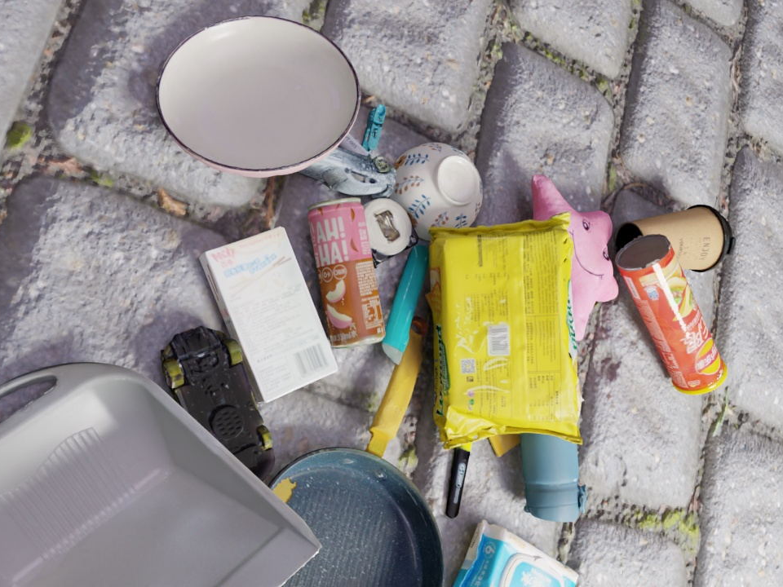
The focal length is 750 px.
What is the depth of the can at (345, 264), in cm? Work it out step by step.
Edges: (333, 200), (359, 345)
Actual span across the line of sight: about 15.0 cm
Apparent span = sqrt((359 - 333)^2 + (345 - 200)^2) = 147 px
Depth = focal length * actual span / apparent span = 750 * 15.0 / 147 = 76.5 cm
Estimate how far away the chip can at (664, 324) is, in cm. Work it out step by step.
Edges: (636, 239), (709, 392)
Actual span across the line of sight: about 21.5 cm
Apparent span = sqrt((709 - 636)^2 + (392 - 239)^2) = 170 px
Depth = focal length * actual span / apparent span = 750 * 21.5 / 170 = 94.9 cm
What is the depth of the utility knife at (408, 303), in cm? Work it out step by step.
Edges: (422, 243), (389, 358)
Actual span across the line of sight: about 13.0 cm
Apparent span = sqrt((422 - 389)^2 + (358 - 243)^2) = 120 px
Depth = focal length * actual span / apparent span = 750 * 13.0 / 120 = 81.2 cm
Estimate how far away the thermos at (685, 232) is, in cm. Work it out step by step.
Edges: (615, 251), (729, 223)
Actual span across the line of sight: about 15.6 cm
Apparent span = sqrt((729 - 615)^2 + (251 - 223)^2) = 117 px
Depth = focal length * actual span / apparent span = 750 * 15.6 / 117 = 100.0 cm
